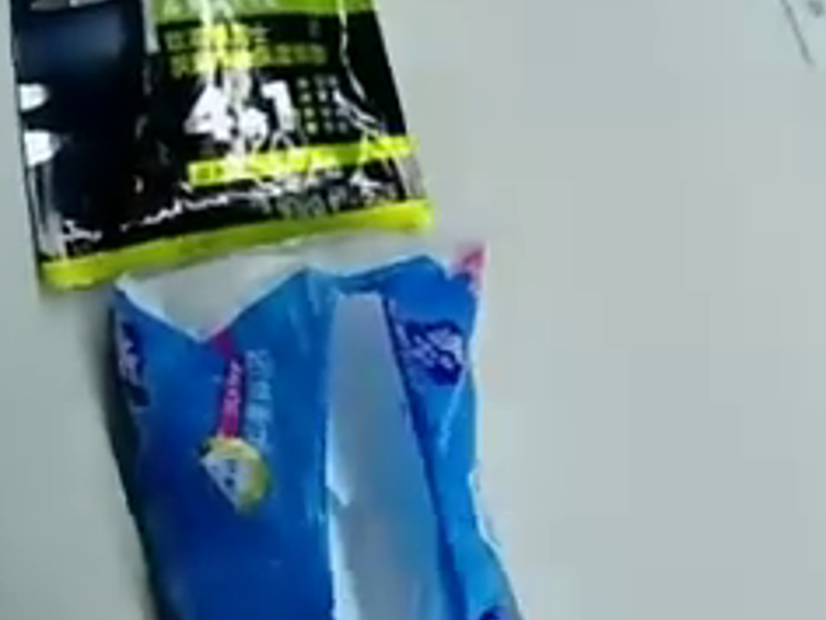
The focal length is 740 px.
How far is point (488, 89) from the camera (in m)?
0.26
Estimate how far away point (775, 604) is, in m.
0.28
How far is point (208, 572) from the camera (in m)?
0.16
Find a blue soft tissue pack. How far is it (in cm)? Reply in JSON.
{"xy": [299, 408], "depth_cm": 16.1}
